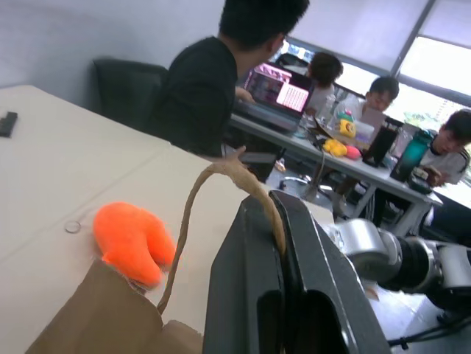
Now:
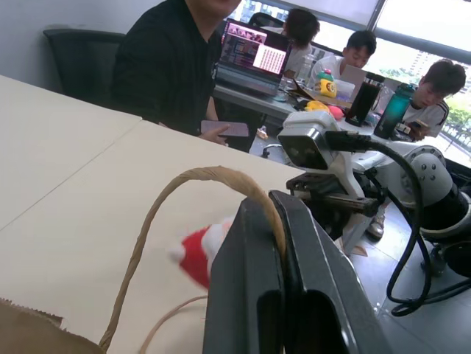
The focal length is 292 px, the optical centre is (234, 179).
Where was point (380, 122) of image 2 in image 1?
[397, 165]
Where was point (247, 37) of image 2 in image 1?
[273, 75]
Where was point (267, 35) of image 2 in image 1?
[292, 74]
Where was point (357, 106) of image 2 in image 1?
[375, 148]
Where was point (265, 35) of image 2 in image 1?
[289, 75]
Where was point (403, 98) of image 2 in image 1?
[421, 144]
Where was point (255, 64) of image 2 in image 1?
[278, 100]
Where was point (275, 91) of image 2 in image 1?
[296, 127]
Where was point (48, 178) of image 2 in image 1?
[87, 189]
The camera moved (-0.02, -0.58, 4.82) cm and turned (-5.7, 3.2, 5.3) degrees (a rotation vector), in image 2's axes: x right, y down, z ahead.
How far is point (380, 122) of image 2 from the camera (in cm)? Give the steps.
Match in image 1: (397, 165)
Lens distortion: small
Corrected for the turn = (397, 165) rotated by (5.7, -3.2, -5.3) degrees = (375, 122)
Parallax in x = 375 − 380 = -5 px, too small to triangulate
Depth ≈ 128.5 cm
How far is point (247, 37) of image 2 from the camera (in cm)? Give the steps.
Match in image 1: (273, 75)
Lens distortion: small
Corrected for the turn = (273, 75) rotated by (5.7, -3.2, -5.3) degrees = (246, 39)
Parallax in y = 39 − 37 = 2 px, too small to triangulate
Depth ≈ 137.4 cm
